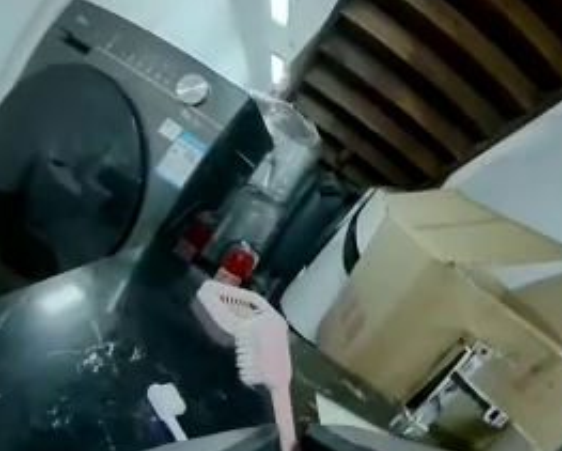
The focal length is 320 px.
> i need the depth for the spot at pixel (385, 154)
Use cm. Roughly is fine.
238cm
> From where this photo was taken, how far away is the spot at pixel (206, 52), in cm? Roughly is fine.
338cm
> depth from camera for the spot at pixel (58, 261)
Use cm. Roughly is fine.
66cm
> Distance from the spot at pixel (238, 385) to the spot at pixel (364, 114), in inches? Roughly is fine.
87in
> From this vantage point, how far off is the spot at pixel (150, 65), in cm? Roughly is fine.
65cm
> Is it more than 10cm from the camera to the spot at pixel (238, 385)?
yes
